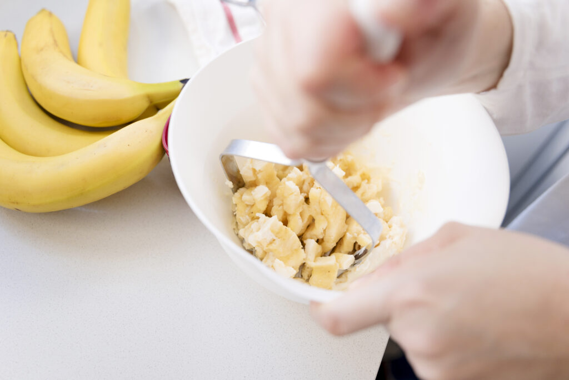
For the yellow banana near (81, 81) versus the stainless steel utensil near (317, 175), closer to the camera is the stainless steel utensil.
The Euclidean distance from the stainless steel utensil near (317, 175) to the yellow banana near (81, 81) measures 22 cm.
